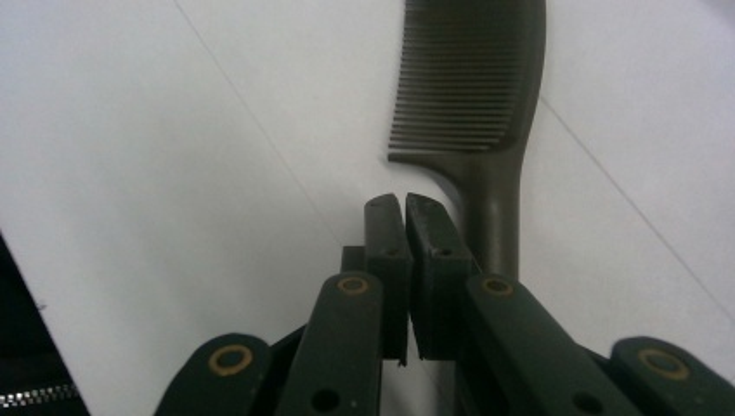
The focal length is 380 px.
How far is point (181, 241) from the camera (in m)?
0.141
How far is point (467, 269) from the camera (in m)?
0.074
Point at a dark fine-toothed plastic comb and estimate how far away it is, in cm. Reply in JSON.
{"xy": [474, 39], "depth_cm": 13.6}
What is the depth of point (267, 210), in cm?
14.0
